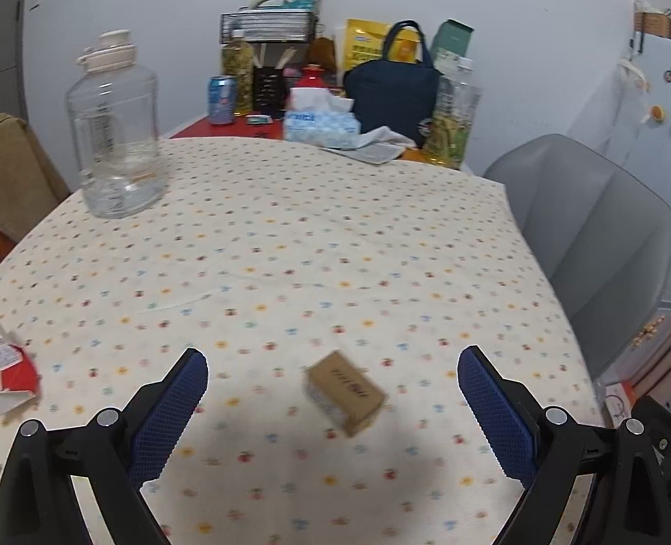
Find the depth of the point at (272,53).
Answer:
70.9 cm
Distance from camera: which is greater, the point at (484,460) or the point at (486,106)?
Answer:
the point at (486,106)
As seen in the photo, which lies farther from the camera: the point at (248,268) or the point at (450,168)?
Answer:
the point at (450,168)
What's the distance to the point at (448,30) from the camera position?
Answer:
68.0 cm
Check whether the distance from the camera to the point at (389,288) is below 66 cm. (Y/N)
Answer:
Y
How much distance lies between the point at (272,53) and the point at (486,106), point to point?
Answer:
69.0 cm
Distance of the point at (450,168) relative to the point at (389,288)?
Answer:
42.3 cm
